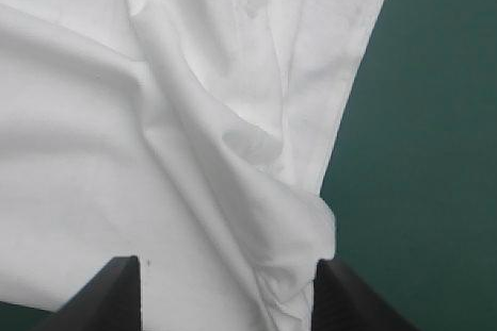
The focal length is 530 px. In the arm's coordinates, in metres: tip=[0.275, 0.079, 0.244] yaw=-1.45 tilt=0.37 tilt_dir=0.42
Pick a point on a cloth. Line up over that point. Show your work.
Cloth: at (105, 92)
Spot straight below the gripper: (254, 215)
Offset right in the picture ≈ -0.083 m
Offset up in the picture ≈ 0.063 m
Picture right, in the arm's axes = (cos(yaw), sin(yaw)) = (cos(-1.45), sin(-1.45)) = (0.121, -0.993)
Picture up, in the arm's axes = (-sin(yaw), cos(yaw)) = (0.993, 0.121)
Move = offset right × picture right + offset up × picture up = -0.083 × (0.121, -0.993) + 0.063 × (0.993, 0.121) = (0.053, 0.090) m
Goal = tip + move = (0.275, 0.079) + (0.053, 0.090) = (0.328, 0.169) m
Length of the move = √(0.053² + 0.090²) = 0.104 m
Lined up already (within 0.02 m)? 0.104 ≥ 0.02, so no
